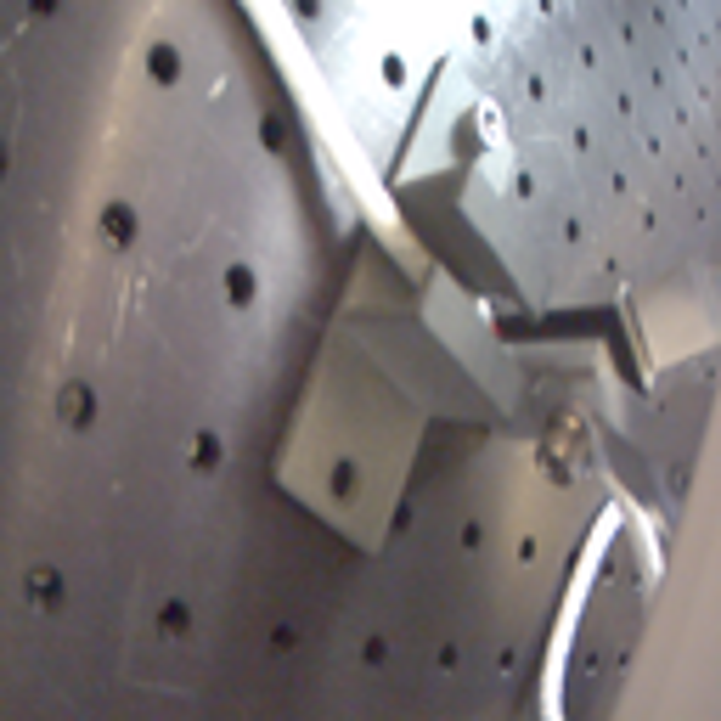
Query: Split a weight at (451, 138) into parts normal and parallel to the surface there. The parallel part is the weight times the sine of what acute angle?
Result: Around 6 degrees
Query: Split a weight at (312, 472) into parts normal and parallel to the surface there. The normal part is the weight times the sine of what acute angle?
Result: Around 89 degrees
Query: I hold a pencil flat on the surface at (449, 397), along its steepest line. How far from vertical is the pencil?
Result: Around 2 degrees
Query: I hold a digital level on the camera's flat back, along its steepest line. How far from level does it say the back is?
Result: Around 36 degrees
